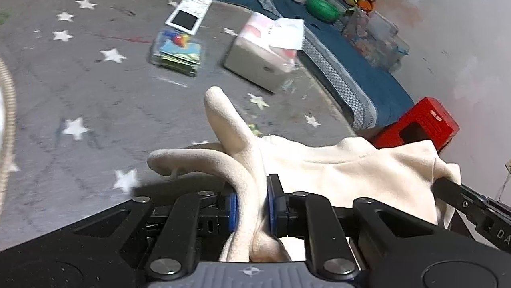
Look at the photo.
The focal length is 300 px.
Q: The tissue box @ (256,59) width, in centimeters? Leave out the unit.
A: 8.9
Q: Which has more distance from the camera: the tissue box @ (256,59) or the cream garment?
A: tissue box
